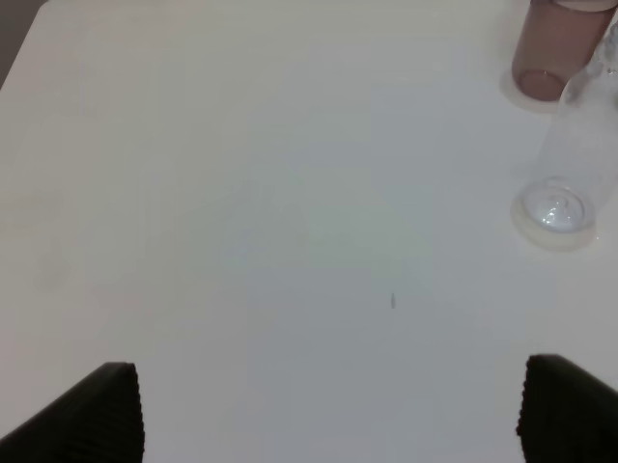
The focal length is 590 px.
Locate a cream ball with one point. can't see any cream ball
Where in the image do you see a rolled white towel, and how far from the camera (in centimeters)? rolled white towel not visible
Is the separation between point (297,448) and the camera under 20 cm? nope
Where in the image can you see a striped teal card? not in frame
